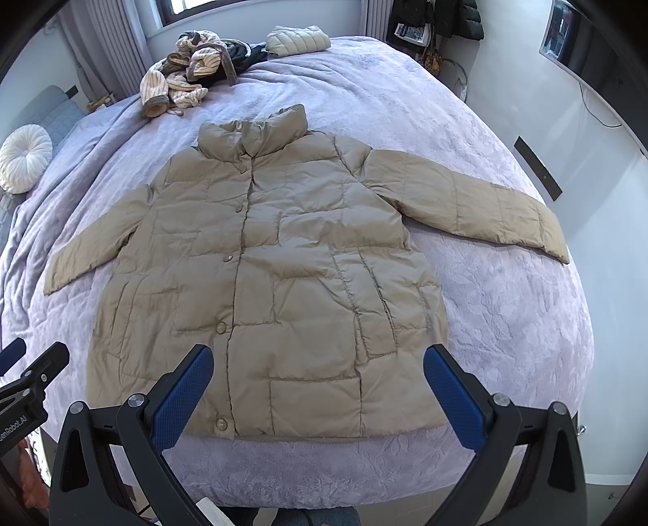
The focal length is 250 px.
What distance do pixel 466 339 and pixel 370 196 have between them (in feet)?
0.703

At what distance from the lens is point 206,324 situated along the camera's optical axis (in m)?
0.245

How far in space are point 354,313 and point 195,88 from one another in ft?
2.783

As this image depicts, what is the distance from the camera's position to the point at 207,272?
27.4 cm

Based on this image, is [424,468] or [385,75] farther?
[385,75]

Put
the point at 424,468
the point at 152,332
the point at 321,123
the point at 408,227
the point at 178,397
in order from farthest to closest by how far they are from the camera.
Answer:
the point at 321,123
the point at 408,227
the point at 152,332
the point at 424,468
the point at 178,397

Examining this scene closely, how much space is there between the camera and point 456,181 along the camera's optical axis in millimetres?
327

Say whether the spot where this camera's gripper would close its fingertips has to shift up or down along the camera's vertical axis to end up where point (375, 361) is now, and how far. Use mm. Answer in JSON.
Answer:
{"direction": "down", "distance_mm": 43}

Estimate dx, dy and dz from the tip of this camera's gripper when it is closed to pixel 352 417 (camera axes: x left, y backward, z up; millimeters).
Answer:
(-28, -72, -92)

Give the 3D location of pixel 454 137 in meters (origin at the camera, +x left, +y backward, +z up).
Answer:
(-0.280, -0.409, 0.291)

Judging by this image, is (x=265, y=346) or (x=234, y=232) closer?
(x=265, y=346)

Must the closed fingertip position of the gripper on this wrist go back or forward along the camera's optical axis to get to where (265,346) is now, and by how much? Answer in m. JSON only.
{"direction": "forward", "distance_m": 0.102}

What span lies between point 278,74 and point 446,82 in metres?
1.425

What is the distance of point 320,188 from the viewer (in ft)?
1.054

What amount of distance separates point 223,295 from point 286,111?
343 mm

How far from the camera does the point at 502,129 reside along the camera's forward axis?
37.32 inches

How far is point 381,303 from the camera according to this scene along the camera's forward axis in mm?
249

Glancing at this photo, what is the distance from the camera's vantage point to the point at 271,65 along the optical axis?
636 mm

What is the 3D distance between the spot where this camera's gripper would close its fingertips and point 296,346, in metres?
0.109

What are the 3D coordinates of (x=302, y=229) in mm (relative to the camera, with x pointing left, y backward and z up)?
(21, -297, 57)

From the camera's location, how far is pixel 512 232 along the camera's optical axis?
0.286 meters

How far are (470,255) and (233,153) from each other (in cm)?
40.9

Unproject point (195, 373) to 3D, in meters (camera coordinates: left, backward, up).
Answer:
(0.052, -0.089, -0.040)

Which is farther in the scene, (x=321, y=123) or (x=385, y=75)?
(x=385, y=75)

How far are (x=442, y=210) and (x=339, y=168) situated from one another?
159 mm

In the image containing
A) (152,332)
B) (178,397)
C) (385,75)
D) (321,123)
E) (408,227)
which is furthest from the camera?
(385,75)

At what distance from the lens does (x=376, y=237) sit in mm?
293
